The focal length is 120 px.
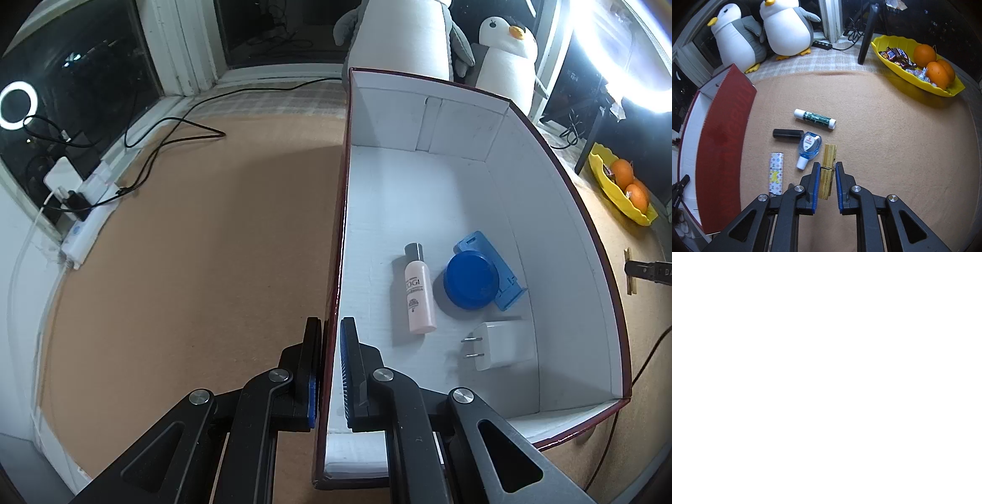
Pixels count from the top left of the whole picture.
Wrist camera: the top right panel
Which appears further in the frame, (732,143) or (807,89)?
(807,89)

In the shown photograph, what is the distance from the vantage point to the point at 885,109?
19.3 cm

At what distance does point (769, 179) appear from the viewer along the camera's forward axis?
16.3cm

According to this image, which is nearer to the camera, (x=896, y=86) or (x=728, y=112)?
(x=728, y=112)

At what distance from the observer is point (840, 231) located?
5.31 inches

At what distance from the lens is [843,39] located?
28.5 centimetres

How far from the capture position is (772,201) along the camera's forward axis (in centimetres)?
6.6

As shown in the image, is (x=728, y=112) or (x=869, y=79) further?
(x=869, y=79)

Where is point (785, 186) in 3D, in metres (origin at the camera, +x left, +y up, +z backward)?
(0.066, -0.081, -0.167)

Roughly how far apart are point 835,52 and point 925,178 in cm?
35.2

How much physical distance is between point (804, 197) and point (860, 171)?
0.364ft

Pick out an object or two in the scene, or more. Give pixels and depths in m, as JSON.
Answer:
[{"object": "patterned tube", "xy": [776, 172], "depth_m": 0.165}, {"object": "blue sanitizer bottle", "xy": [808, 147], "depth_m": 0.167}, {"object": "green tube", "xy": [815, 119], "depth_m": 0.184}, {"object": "black cylinder", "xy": [787, 134], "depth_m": 0.182}, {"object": "wooden clothespin", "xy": [828, 170], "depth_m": 0.116}]

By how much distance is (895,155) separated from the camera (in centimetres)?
16.5

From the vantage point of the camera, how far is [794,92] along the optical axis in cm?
22.8

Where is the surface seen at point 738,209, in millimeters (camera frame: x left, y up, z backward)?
(171, -144, -147)

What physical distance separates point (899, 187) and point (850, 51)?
12.93 inches

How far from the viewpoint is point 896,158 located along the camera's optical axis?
0.536 ft

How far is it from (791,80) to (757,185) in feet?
0.754
